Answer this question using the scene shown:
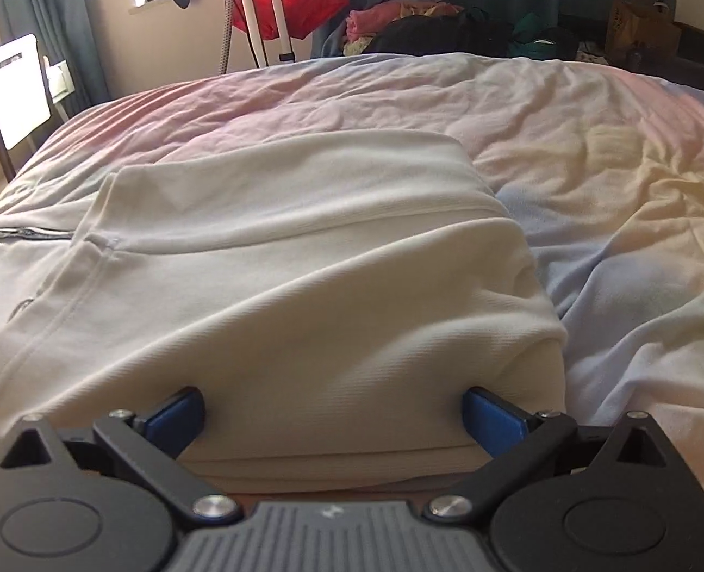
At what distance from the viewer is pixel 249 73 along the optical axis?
0.521 meters

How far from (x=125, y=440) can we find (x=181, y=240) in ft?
0.446

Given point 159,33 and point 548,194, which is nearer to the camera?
point 548,194

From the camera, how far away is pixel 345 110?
0.408m

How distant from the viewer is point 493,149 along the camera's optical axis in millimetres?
329

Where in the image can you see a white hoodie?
(272,293)

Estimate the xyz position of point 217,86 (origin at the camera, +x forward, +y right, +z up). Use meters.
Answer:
(0.496, -0.185, 0.280)

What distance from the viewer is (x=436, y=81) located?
1.495ft

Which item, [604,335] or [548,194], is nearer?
[604,335]

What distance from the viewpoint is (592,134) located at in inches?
14.07

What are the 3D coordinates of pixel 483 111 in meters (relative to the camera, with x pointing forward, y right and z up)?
(0.393, 0.142, 0.188)

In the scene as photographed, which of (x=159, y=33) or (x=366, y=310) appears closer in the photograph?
(x=366, y=310)

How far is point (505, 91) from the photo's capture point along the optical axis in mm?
429

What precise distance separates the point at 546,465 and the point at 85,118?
2.296 ft

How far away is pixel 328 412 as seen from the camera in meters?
0.126

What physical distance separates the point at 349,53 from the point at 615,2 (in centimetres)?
106.8

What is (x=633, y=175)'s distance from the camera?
0.307m

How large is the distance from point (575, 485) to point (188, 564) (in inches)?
2.49

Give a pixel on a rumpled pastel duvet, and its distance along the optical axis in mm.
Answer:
(599,174), 309 mm
